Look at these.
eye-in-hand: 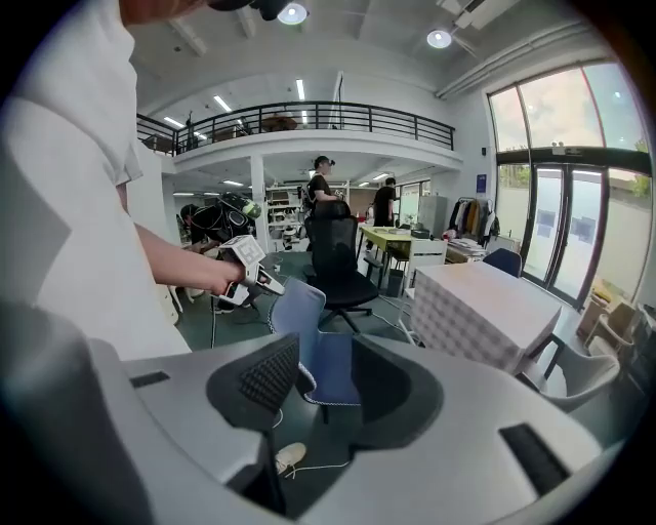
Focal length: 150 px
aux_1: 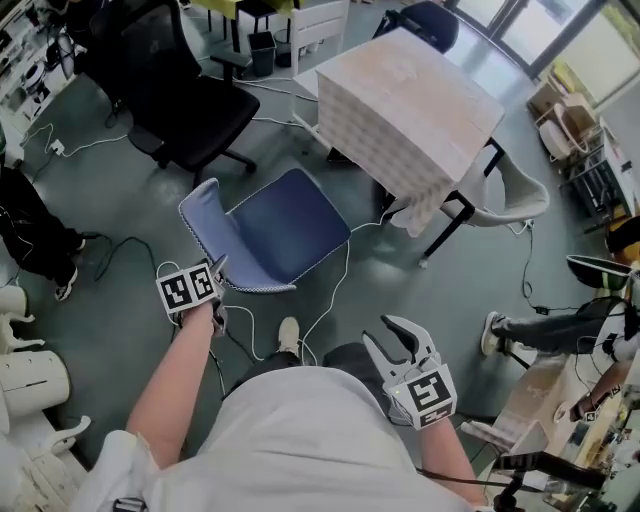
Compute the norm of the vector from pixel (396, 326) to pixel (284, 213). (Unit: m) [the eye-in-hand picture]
about 3.50 m

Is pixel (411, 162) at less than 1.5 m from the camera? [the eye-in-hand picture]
no

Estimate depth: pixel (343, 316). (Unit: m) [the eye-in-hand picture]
about 1.40 m

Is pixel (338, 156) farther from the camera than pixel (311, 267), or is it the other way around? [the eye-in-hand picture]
pixel (338, 156)

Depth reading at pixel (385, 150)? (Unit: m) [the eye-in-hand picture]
about 3.07 m

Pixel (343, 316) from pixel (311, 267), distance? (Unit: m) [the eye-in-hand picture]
about 0.57 m

